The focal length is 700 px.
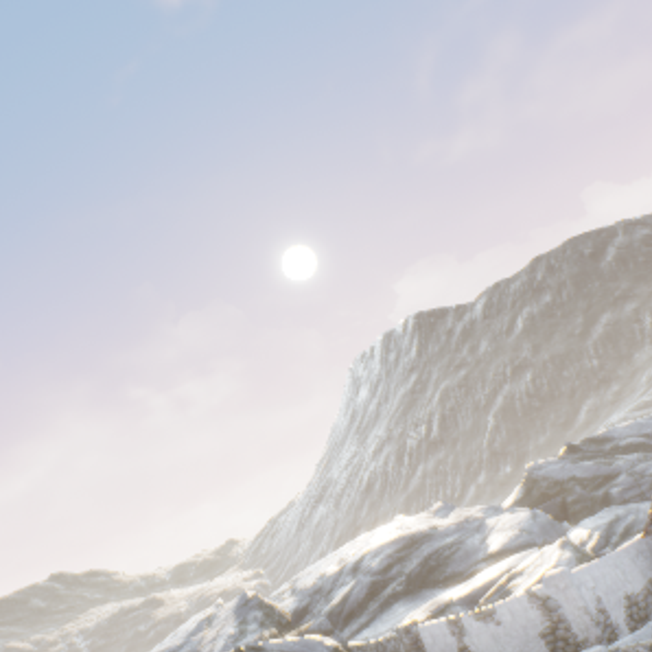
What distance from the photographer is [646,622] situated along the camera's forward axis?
852 inches

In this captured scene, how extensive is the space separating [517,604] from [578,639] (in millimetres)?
1870

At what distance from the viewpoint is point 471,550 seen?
35.6 m

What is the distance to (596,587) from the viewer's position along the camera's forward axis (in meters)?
21.3

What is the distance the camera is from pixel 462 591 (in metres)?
29.9

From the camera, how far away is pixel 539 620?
21173 mm

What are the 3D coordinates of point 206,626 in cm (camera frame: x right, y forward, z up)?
(-593, 3266, -1466)

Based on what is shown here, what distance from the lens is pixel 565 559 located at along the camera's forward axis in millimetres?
26499

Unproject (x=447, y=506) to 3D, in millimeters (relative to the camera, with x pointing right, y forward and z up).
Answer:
(6821, 41992, -10858)

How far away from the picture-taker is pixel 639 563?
75.1 ft

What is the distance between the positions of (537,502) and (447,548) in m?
9.86

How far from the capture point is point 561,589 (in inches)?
817

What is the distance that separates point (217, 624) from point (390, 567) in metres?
9.12

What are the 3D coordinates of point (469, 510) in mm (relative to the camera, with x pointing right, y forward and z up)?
(7770, 40418, -10665)

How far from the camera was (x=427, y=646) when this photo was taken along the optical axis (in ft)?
77.6
